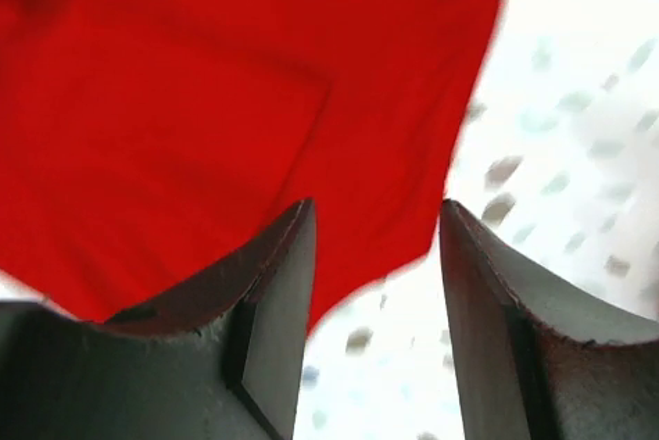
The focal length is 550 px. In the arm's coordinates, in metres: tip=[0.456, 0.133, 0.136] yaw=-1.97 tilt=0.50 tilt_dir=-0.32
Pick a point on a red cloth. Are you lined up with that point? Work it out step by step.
Red cloth: at (211, 14)
Spot straight below the gripper: (389, 89)
Gap right in the picture: about -0.084 m
Gap up in the picture: about 0.034 m
Picture right, in the arm's axes = (cos(yaw), sin(yaw)) = (cos(-1.97), sin(-1.97)) = (-0.389, -0.921)
Picture up, in the arm's axes = (-sin(yaw), cos(yaw)) = (0.921, -0.389)
Move = gap right * picture right + gap up * picture up = -0.084 * (-0.389, -0.921) + 0.034 * (0.921, -0.389) = (0.064, 0.064) m
New position = tip + move = (0.456, 0.133) + (0.064, 0.064) = (0.520, 0.197) m
Length of the move = sqrt(0.064^2 + 0.064^2) = 0.091 m
Lined up (within 0.02 m)? 0.091 >= 0.02, so no
